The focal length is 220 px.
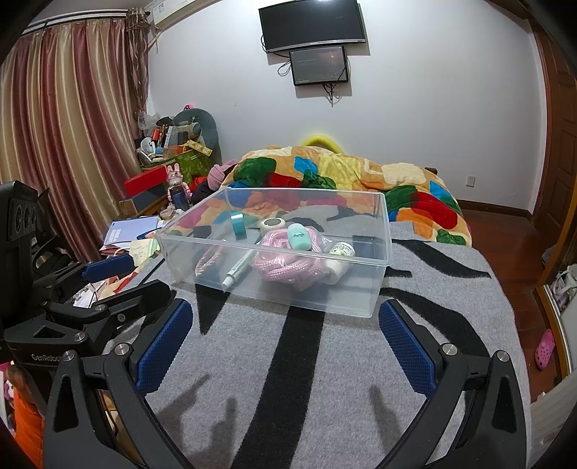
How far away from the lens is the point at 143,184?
3.503ft

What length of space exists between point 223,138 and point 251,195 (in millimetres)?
1715

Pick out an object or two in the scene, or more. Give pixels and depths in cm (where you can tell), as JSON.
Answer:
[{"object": "white tube", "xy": [236, 269], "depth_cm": 22.0}, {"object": "mint bottle", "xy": [300, 236], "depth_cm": 24.6}, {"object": "beige tape roll", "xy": [271, 224], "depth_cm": 33.4}, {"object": "colourful quilt", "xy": [360, 169], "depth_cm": 79.0}, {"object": "blue tape roll", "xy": [237, 221], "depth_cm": 34.1}, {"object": "clear plastic bin", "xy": [379, 267]}]

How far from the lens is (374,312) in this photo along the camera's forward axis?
0.200 meters

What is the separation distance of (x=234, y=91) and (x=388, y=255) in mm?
1880

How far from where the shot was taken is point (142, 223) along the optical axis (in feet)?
2.782

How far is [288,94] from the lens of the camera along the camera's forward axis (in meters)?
1.431

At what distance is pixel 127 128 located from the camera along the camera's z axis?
4.711 feet

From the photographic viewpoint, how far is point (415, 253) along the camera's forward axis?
0.880 ft

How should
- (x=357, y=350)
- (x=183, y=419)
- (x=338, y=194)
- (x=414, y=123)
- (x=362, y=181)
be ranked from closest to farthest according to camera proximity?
(x=183, y=419) < (x=357, y=350) < (x=338, y=194) < (x=362, y=181) < (x=414, y=123)

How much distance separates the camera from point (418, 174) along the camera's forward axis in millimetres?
696

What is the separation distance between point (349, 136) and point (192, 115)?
133.6 centimetres

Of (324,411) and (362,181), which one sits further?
(362,181)

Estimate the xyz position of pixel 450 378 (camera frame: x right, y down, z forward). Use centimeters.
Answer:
(5.5, 4.6, 4.6)

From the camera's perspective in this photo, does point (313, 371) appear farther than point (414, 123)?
No

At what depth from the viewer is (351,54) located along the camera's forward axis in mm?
1112

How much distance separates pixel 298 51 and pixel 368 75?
0.523 metres

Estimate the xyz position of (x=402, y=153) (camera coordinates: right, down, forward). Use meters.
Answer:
(0.913, -0.659, 1.435)
